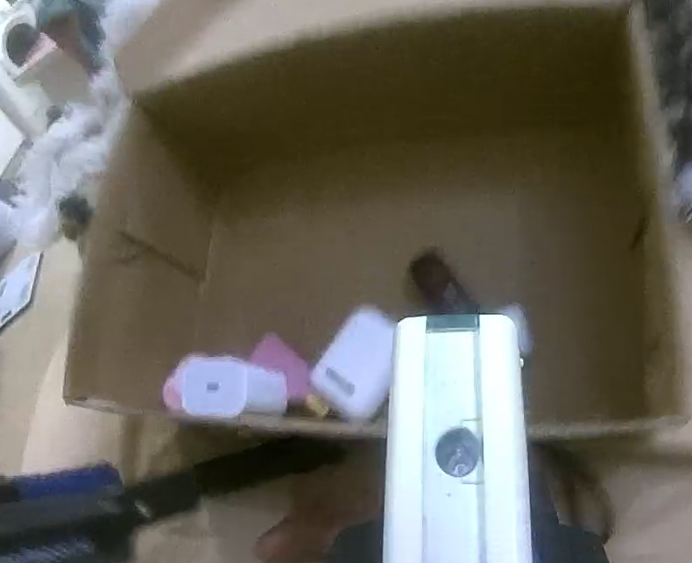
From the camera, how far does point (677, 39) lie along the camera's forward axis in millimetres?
266

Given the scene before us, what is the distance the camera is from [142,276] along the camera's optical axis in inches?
12.31

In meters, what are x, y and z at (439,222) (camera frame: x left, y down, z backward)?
(-0.053, -0.034, -0.304)

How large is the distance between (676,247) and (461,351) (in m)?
0.11

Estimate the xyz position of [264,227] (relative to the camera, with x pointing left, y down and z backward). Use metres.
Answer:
(0.055, -0.036, -0.357)

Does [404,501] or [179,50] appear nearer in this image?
[404,501]

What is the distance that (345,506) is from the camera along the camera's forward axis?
9.94 inches

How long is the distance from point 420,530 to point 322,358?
0.719 feet

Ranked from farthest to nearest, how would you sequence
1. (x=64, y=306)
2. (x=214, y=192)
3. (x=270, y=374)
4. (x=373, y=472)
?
(x=64, y=306) > (x=214, y=192) > (x=270, y=374) > (x=373, y=472)

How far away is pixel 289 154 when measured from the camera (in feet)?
1.18

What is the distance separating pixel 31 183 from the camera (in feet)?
1.62

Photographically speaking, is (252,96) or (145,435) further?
(145,435)

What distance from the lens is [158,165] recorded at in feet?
1.07

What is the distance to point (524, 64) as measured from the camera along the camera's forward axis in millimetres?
245

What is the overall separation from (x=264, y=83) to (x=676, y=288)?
235mm

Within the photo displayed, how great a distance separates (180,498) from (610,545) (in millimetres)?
186

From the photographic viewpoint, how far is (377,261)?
31.3cm

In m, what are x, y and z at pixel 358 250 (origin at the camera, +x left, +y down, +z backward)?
(-0.007, -0.018, -0.321)

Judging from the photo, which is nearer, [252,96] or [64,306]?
[252,96]

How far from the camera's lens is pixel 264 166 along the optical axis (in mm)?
373

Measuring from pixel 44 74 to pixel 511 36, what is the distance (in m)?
1.00

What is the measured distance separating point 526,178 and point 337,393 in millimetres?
158

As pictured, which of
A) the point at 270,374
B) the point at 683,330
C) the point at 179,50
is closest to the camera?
the point at 683,330
